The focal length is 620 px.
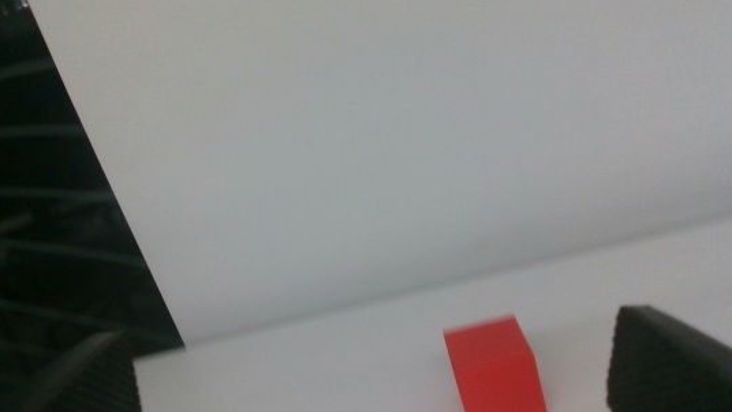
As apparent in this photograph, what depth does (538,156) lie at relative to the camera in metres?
0.584

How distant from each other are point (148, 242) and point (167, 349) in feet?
0.413

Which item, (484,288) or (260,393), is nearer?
(260,393)

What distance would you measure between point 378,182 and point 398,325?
5.43 inches

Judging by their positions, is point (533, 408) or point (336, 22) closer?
point (533, 408)

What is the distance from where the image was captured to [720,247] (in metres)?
0.528

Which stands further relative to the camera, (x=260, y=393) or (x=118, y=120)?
(x=118, y=120)

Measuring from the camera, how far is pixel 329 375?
496 mm

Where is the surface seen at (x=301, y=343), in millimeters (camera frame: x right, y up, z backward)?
(-59, -125, -558)

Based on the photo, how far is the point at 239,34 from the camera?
0.539 m

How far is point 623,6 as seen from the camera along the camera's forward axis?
0.535m

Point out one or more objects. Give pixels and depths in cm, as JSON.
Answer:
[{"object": "red cube", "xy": [497, 373], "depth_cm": 38.0}]

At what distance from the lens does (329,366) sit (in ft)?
1.668

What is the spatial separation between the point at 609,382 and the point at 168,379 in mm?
516

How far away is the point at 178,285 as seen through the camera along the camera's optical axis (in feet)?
2.064

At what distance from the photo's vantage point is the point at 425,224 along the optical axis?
0.606m

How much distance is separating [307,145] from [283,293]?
16.1cm

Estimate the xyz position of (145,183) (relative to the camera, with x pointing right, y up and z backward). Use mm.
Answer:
(-211, 22, -589)
